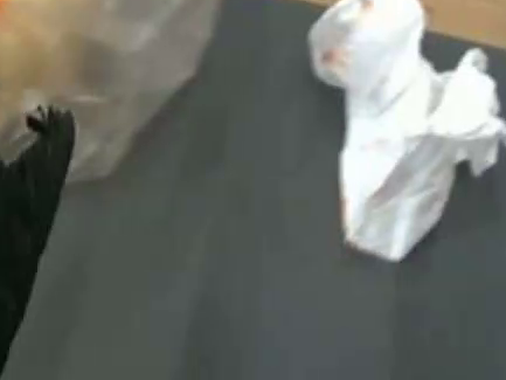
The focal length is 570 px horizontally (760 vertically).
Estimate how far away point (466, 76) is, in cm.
17.8
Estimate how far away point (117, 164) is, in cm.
19.8
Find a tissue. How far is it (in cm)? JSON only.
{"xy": [408, 122], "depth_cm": 18.5}
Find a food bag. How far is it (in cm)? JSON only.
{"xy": [16, 5], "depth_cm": 15.3}
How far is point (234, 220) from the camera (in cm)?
19.0
